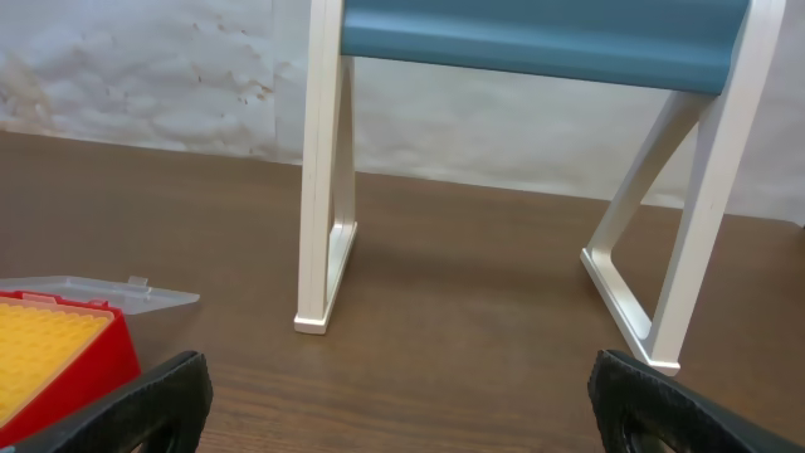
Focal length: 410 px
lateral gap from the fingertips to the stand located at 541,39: right: 9.0 cm
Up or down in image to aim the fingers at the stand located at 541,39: up
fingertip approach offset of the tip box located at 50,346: 9.8 cm
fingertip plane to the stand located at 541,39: 23.2 cm
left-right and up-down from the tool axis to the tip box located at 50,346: left: 20.3 cm, then down: 9.7 cm
